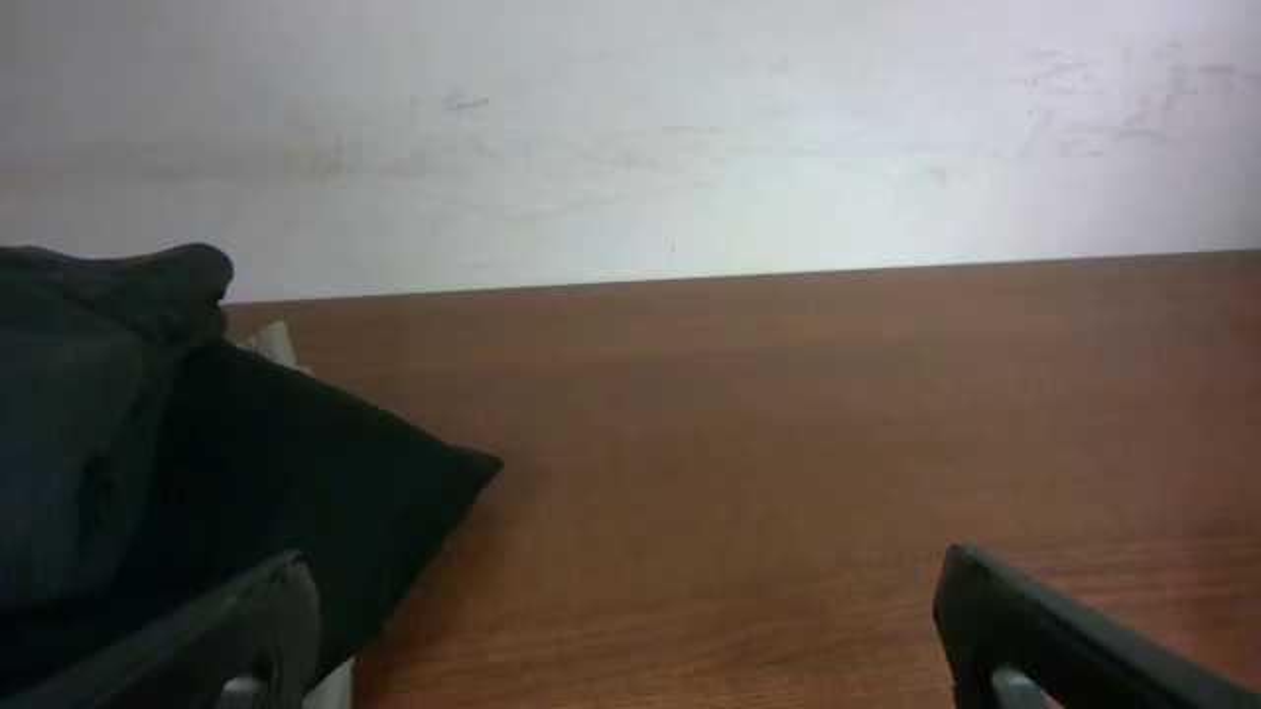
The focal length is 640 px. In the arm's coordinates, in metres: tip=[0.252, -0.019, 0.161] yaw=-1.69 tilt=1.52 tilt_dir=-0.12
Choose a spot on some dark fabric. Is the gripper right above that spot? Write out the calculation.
Dark fabric: at (103, 318)
Spot straight below the gripper: below the picture
Gap right in the picture ≈ -0.210 m
Gap up in the picture ≈ 0.160 m
Picture right, in the arm's axes = (cos(yaw), sin(yaw)) = (cos(-1.69), sin(-1.69)) = (-0.119, -0.993)
Picture up, in the arm's axes = (-sin(yaw), cos(yaw)) = (0.993, -0.119)
Move = gap right × picture right + gap up × picture up = -0.210 × (-0.119, -0.993) + 0.160 × (0.993, -0.119) = (0.184, 0.189) m
Goal = tip + move = (0.252, -0.019) + (0.184, 0.189) = (0.436, 0.170) m
Length of the move = √(0.184² + 0.189²) = 0.264 m
Lined up (within 0.02 m)? 0.264 ≥ 0.02, so no
